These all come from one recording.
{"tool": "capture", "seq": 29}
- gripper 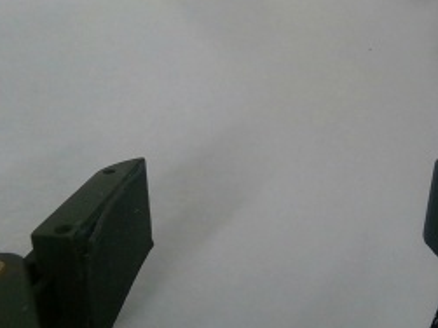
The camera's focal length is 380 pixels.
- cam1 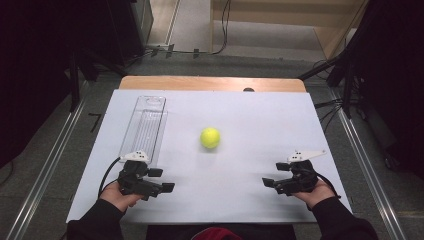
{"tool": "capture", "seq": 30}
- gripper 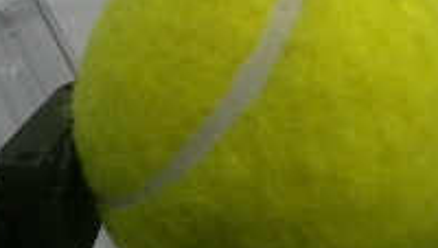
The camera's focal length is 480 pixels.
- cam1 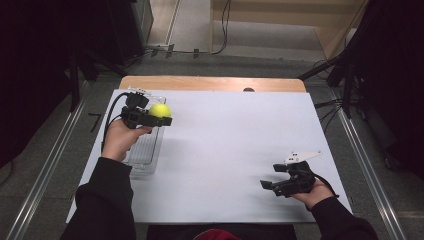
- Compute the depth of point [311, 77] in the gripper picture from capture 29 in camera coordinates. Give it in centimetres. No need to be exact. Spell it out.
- Twenty-one centimetres
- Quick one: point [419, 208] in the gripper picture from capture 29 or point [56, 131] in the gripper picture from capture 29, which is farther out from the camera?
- Point [419, 208] in the gripper picture from capture 29
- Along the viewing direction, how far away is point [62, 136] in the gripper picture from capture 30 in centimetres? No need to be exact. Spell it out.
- Eight centimetres
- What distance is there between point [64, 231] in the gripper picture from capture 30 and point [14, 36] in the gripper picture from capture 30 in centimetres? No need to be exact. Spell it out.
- Seventeen centimetres
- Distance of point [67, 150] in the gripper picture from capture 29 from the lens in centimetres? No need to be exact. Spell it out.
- Fifteen centimetres
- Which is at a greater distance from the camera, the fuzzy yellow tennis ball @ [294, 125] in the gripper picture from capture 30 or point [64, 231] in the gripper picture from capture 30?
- Point [64, 231] in the gripper picture from capture 30
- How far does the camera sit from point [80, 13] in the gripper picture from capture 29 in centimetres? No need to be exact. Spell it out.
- Seventeen centimetres
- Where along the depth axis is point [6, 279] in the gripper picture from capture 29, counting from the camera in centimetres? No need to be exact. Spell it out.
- Six centimetres
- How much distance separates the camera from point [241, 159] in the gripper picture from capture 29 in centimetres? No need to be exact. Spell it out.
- Seventeen centimetres
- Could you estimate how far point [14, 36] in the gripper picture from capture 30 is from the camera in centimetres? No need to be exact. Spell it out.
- Twenty-two centimetres
